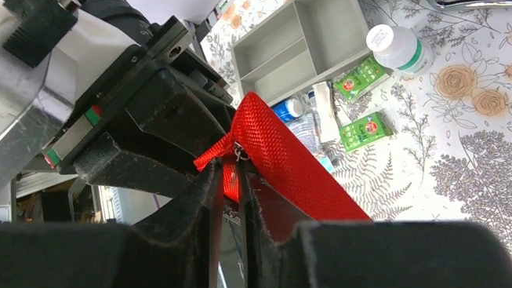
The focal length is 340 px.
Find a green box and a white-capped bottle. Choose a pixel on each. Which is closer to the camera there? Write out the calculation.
Green box: at (369, 129), depth ~ 43.0 cm
White-capped bottle: at (401, 53), depth ~ 35.6 cm
Comparison: 35.6 < 43.0
Closer to the camera: white-capped bottle
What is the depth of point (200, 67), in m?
0.180
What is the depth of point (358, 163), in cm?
45.5
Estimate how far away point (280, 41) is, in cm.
56.8
